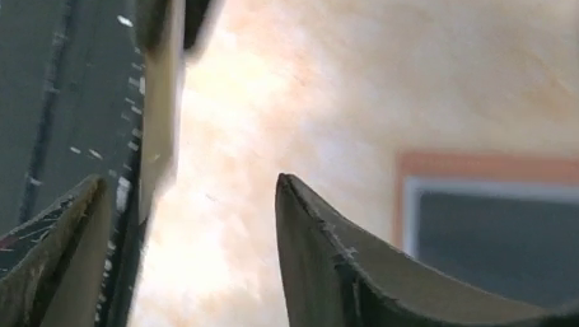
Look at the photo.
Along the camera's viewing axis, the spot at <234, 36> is 0.290 meters out.
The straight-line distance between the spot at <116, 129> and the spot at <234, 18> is 0.091 meters.
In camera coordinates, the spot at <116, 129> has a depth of 0.302 meters.
